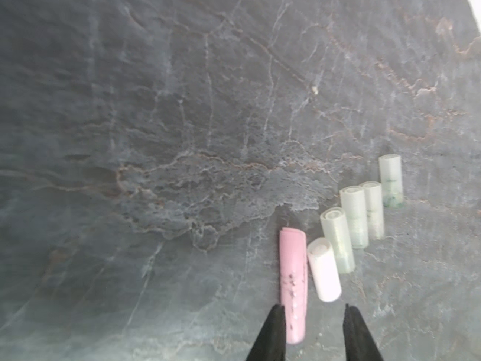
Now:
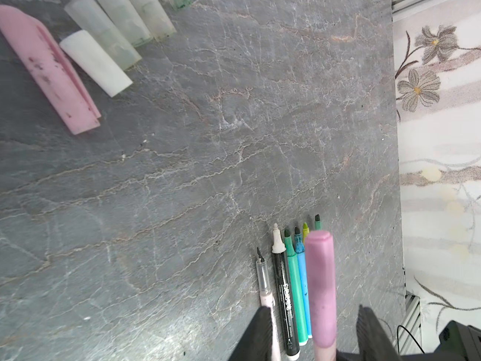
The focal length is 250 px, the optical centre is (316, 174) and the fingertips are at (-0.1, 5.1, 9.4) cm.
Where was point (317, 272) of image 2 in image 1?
out of view
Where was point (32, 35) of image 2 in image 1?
[299, 254]
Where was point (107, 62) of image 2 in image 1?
[333, 273]
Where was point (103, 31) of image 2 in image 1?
[340, 242]
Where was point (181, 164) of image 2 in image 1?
[334, 358]
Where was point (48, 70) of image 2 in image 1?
[297, 287]
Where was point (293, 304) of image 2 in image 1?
out of view
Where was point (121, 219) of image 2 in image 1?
out of view
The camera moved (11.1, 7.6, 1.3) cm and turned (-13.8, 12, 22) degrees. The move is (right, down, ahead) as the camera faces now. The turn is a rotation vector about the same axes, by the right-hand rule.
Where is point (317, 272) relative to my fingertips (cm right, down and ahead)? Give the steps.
In image 1: out of view, so can't triangulate
Estimated depth ≈ 10.4 cm
Right of the camera ≈ 0.1 cm
Down from the camera ≈ 3.8 cm
From the fingertips = (right, down, depth) - fingertips = (0.1, 3.8, 10.4) - (-0.1, 5.1, 9.4) = (0.2, -1.3, 1.0) cm
Between the fingers? maybe
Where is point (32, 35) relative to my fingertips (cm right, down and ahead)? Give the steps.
In image 1: (299, 254)
Lens distortion: small
Corrected for the turn = (299, 254) rotated by (13.8, -12, -22) degrees = (268, 204)
Shift in x = 268 - 32 = 236 px
Pixels from centre = 268 - 316 = -48 px
Depth = (focal length · move right - pixels from centre · move ahead) / shift = (250 · 11.1 - (-48) · 1.3) / 236 = (2775 - (-62.4)) / 236 = 2837.4 / 236 = 12.0 cm
Right of the camera ≈ -13.7 cm
Down from the camera ≈ -6.3 cm
From the fingertips = (right, down, depth) - fingertips = (-13.7, -6.3, 12.0) - (-0.1, 5.1, 9.4) = (-13.6, -11.4, 2.6) cm
Between the fingers? no
